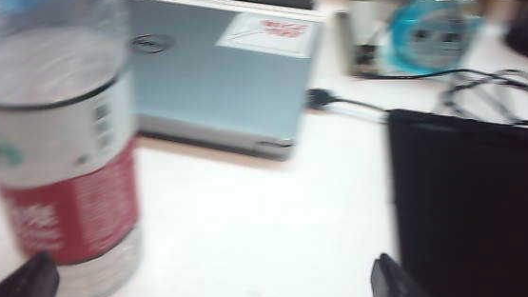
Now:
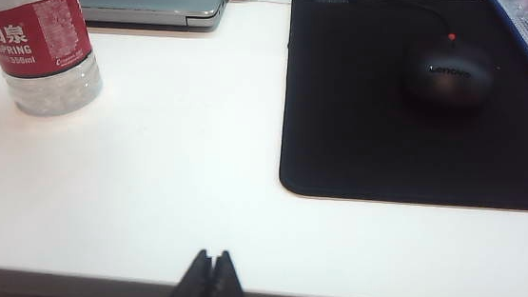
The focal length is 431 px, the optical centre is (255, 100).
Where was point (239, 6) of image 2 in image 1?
[317, 119]
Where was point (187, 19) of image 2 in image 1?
[258, 144]
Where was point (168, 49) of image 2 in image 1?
[234, 186]
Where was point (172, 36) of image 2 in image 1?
[238, 164]
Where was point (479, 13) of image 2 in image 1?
out of view
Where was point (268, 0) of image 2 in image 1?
[354, 114]
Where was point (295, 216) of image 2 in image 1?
out of view
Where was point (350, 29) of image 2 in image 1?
[474, 184]
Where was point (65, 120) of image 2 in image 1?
out of view
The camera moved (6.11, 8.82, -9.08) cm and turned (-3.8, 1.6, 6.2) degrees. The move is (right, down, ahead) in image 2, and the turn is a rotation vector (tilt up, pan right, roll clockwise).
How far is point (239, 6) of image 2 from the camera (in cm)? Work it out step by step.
In image 1: (317, 119)
Lens distortion: small
Without the rotation = (317, 119) rotated by (3.8, -1.6, -6.2) degrees = (305, 84)
Disparity in y = 84 - 6 = 78 px
Pixels from centre = 84 - 100 = -16 px
Depth = (focal length * move down - pixels from centre * move ahead) / disparity = (431 * 8.82 - (-16) * (-9.08)) / 78 = (3801.42 - 145.28) / 78 = 3656.14 / 78 = 46.9 cm
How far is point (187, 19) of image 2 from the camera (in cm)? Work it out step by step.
In image 1: (258, 144)
Lens distortion: small
Without the rotation = (258, 144) rotated by (3.8, -1.6, -6.2) degrees = (249, 115)
Disparity in y = 115 - 19 = 96 px
Pixels from centre = 115 - 100 = 15 px
Depth = (focal length * move down - pixels from centre * move ahead) / disparity = (431 * 8.82 - 15 * (-9.08)) / 96 = (3801.42 - (-136.2)) / 96 = 3937.62 / 96 = 41.0 cm
